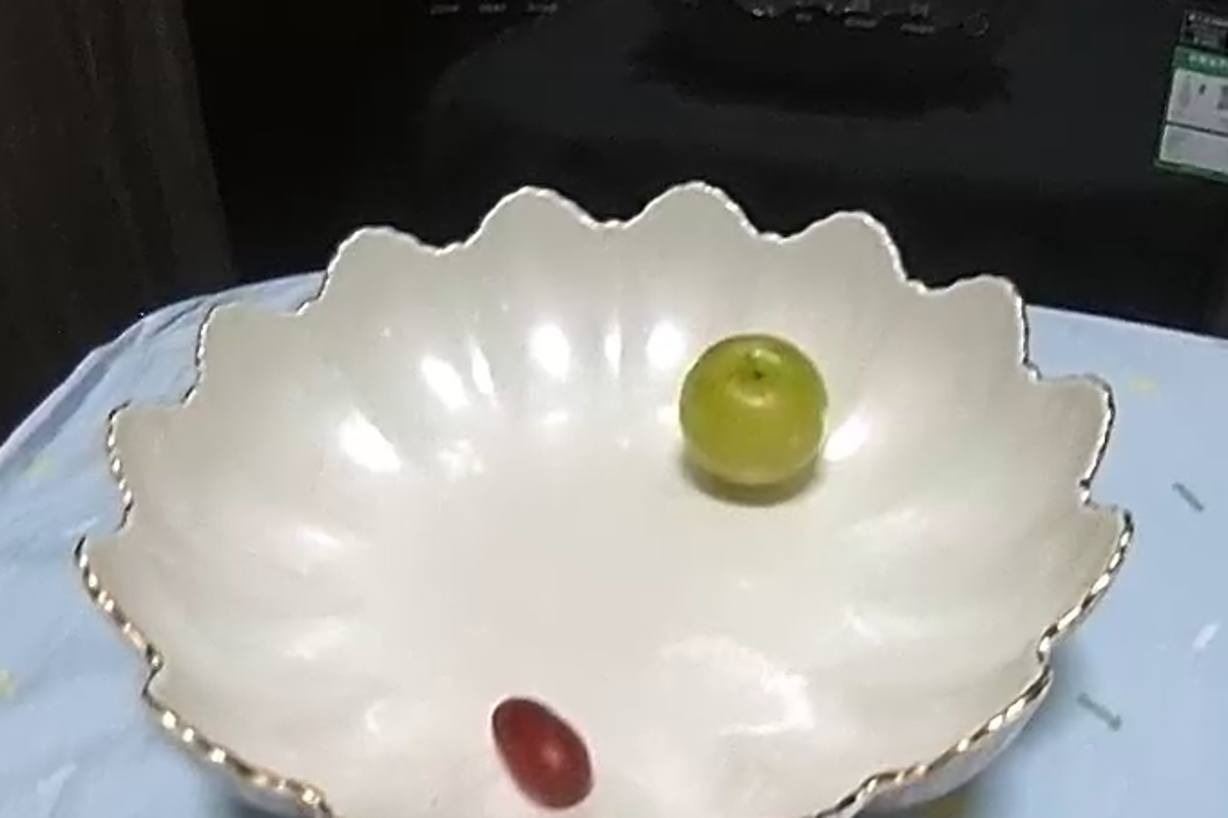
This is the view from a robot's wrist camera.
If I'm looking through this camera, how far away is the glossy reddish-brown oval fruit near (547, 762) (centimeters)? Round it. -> About 27 centimeters from the camera.
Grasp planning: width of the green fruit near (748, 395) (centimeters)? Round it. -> That'd be about 4 centimeters.
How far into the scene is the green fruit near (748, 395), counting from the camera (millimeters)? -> I'd estimate 337 millimeters.
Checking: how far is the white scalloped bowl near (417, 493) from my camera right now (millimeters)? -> Its depth is about 366 millimeters.
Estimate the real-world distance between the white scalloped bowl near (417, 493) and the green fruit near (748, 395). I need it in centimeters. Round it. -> Approximately 12 centimeters.
